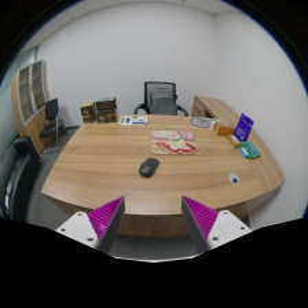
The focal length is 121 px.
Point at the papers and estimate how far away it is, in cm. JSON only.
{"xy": [172, 139], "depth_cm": 68.1}
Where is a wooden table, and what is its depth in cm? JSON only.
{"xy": [96, 172], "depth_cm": 48.7}
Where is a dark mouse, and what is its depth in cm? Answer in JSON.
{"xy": [149, 167], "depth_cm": 48.7}
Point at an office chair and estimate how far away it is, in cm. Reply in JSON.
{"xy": [164, 98], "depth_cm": 138.0}
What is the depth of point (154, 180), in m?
0.48
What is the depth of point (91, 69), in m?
1.41
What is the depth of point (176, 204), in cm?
40.5
